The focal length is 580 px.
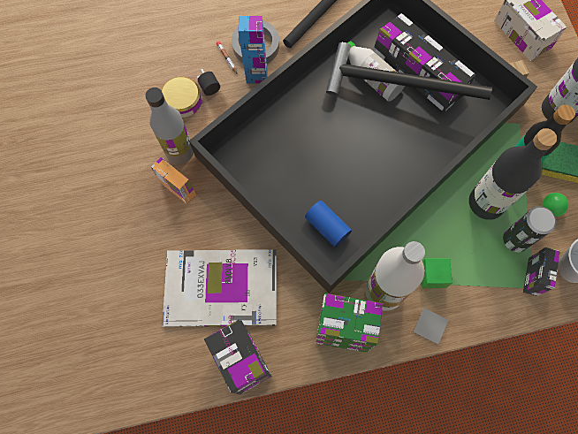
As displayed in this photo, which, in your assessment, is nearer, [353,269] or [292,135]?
[353,269]

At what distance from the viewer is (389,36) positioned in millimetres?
1201

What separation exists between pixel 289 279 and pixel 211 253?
0.530 ft

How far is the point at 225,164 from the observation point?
120.1 cm

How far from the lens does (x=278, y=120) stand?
4.042 ft

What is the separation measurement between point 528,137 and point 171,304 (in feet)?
2.437

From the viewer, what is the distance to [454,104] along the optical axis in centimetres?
123.8

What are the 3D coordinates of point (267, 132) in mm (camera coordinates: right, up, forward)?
(-46, 181, 1224)

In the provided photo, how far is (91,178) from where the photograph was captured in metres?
1.199

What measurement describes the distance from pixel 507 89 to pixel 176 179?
0.729 meters

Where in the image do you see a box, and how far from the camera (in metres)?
(529, 23), 1.213 metres

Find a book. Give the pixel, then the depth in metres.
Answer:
(220, 287), 1.115 metres

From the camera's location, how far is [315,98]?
1248 millimetres

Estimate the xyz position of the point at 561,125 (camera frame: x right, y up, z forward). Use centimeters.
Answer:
(47.6, 15.9, 99.1)

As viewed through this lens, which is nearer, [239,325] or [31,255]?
[239,325]

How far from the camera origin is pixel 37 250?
3.783 ft

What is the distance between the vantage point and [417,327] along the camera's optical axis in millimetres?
1089

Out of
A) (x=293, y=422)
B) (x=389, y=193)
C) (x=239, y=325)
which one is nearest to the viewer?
(x=239, y=325)

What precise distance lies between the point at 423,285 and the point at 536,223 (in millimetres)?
235
